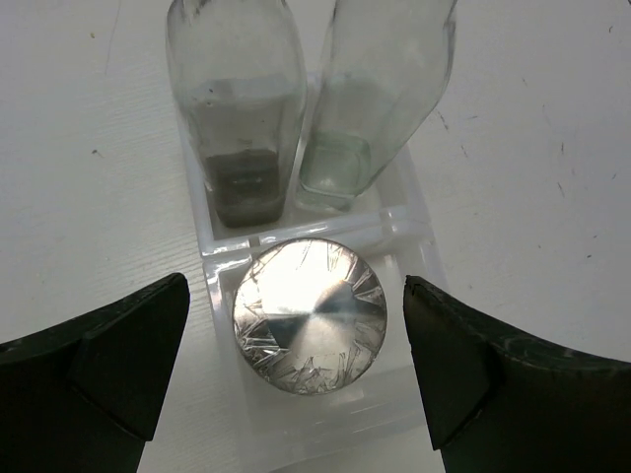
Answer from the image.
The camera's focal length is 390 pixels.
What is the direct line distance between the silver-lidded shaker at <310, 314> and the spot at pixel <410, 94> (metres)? 0.107 metres
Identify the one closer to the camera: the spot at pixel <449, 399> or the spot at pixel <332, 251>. The spot at pixel <449, 399>
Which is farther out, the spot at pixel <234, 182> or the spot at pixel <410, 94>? The spot at pixel <234, 182>
